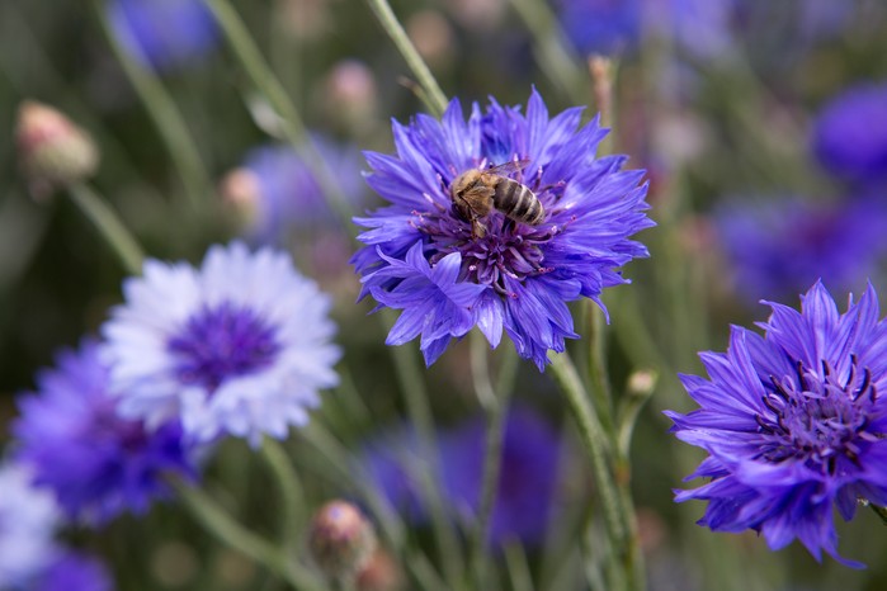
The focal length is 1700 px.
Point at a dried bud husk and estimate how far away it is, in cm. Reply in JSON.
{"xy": [52, 149], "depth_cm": 29.5}
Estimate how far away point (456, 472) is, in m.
0.38
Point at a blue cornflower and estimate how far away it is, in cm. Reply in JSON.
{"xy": [505, 249], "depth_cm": 22.8}
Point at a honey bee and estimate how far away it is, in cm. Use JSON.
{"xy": [495, 197], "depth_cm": 22.4}
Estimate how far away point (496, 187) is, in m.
0.22
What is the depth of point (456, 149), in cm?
22.9
